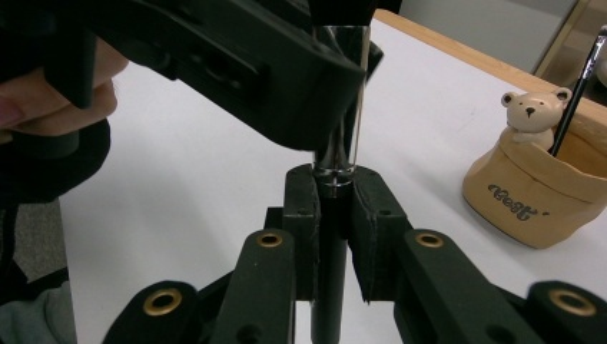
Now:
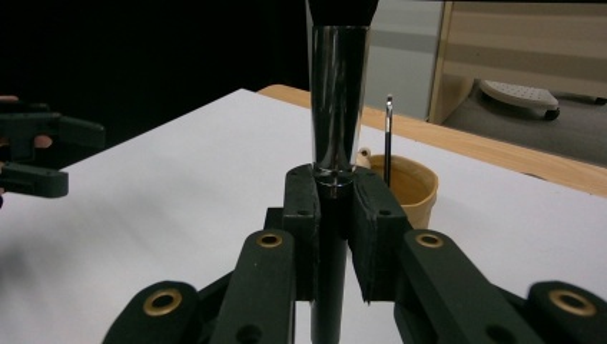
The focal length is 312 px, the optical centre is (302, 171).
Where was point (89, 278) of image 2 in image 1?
[172, 164]
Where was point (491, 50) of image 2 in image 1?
out of view
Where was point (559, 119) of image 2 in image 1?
out of view
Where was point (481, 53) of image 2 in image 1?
out of view
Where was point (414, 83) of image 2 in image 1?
[521, 51]
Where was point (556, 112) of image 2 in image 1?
out of view
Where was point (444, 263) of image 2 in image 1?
on the gripper
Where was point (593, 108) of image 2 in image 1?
out of view
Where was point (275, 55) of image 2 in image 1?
out of view
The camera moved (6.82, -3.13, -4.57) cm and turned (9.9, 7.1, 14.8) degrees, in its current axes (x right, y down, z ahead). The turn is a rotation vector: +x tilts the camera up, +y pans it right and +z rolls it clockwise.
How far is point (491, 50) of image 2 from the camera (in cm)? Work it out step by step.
In image 1: out of view, so can't triangulate
Depth ≈ 124.5 cm
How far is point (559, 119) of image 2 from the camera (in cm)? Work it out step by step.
In image 1: out of view, so can't triangulate
Depth ≈ 158.1 cm
